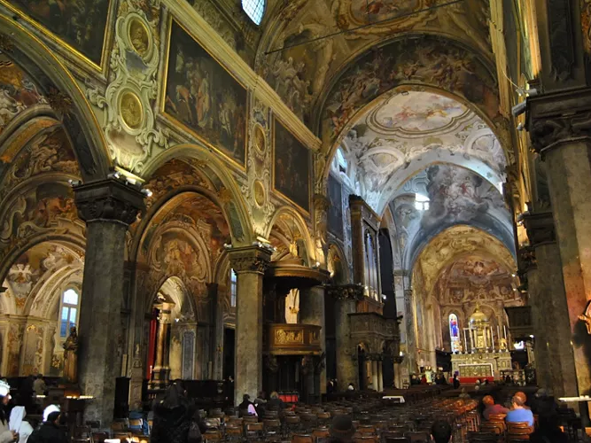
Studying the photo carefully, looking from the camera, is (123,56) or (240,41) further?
(240,41)

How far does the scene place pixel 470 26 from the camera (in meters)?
18.6

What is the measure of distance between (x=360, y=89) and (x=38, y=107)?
13364mm

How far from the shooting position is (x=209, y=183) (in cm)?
1537

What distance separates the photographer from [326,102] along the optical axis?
72.7ft

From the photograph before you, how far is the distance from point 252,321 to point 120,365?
16.3 ft

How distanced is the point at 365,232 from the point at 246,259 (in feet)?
41.3

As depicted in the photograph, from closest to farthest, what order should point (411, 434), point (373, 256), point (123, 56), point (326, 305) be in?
1. point (411, 434)
2. point (123, 56)
3. point (326, 305)
4. point (373, 256)

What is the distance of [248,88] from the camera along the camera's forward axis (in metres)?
17.1

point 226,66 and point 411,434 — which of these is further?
point 226,66

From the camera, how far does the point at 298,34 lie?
19.1 m

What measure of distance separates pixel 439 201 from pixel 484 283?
1518 cm

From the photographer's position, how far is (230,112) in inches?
621

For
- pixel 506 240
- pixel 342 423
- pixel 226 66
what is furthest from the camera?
pixel 506 240

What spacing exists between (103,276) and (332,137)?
14104 mm

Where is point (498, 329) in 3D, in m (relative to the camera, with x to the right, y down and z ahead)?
(17.95, 9.52, 46.27)

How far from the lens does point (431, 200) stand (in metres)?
36.2

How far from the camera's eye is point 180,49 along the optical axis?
44.9 feet

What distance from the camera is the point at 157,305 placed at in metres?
21.4

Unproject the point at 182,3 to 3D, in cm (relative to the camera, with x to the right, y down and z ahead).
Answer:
(-298, -572, 1379)

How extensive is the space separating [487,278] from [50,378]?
38447mm

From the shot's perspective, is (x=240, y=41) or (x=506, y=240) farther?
(x=506, y=240)

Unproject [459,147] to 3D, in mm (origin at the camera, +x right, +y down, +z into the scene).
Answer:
(8967, -4047, 28619)
